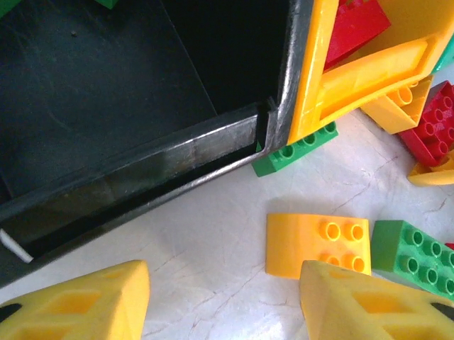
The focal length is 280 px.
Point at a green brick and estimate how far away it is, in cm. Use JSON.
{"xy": [270, 164], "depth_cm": 13.8}
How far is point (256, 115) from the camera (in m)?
0.104
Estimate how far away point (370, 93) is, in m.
0.145
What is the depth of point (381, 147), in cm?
19.2
